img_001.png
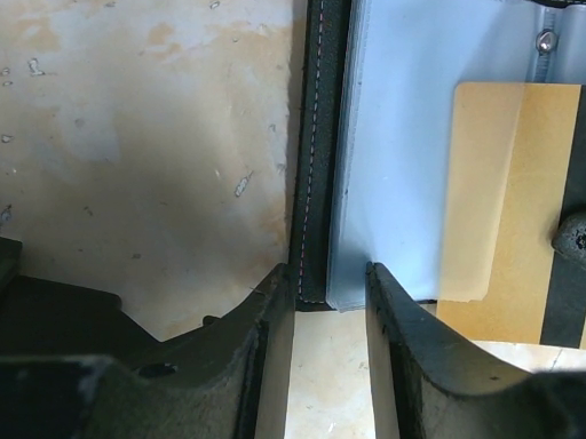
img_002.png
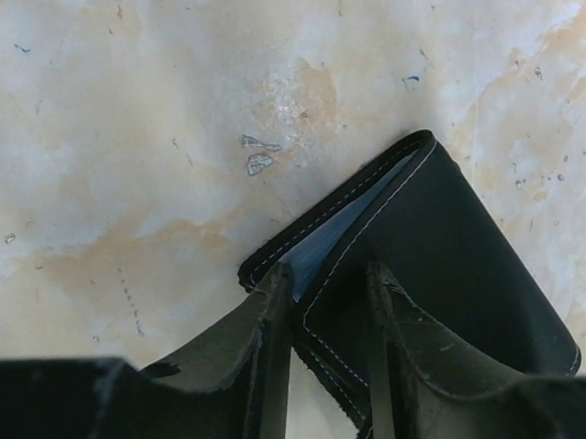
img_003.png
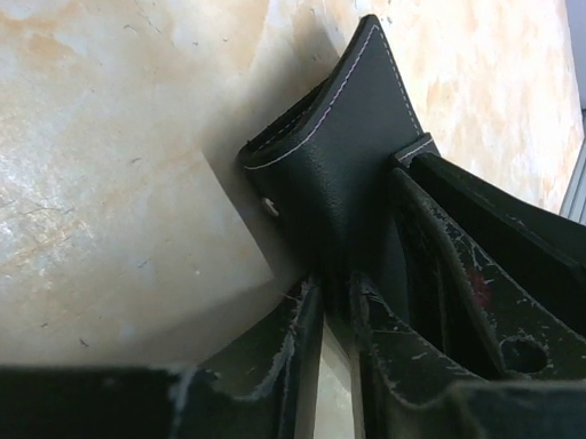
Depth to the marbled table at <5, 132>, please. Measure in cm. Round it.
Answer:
9 cm.
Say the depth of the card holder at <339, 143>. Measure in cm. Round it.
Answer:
14 cm.
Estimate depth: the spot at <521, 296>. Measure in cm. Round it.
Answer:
10 cm.
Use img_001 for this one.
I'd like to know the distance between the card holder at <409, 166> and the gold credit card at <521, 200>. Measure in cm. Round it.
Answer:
4 cm.
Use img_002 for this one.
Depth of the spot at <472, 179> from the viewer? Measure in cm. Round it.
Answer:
17 cm.
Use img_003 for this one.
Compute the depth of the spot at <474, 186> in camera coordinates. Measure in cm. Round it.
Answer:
14 cm.
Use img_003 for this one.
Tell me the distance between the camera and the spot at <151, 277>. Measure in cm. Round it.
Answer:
11 cm.
